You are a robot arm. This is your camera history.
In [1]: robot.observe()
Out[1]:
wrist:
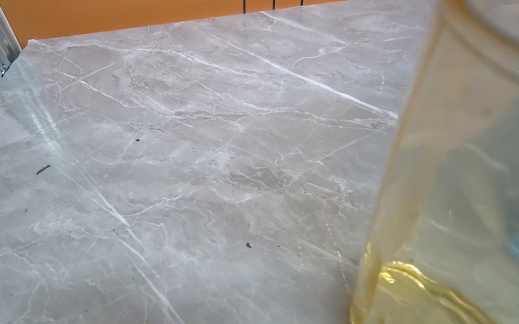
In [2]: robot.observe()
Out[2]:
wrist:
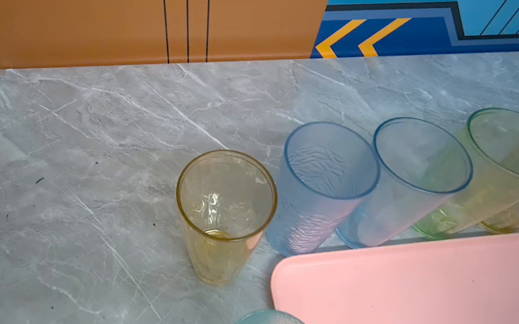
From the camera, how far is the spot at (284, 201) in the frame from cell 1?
~20.7 cm
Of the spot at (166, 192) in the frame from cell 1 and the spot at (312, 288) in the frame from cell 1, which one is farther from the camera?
The spot at (166, 192) in the frame from cell 1
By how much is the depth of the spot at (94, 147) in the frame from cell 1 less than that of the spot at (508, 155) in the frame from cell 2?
14.5 cm
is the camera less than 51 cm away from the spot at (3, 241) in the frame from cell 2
Yes
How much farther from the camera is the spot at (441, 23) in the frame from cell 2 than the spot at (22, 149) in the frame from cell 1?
43.2 cm
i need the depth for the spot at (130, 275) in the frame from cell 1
~16.9 cm
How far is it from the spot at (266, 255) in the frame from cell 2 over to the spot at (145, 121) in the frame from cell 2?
~26.3 cm
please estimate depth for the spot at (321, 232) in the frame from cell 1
~19.3 cm
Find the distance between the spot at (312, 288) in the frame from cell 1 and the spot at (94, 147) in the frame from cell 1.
~19.1 cm
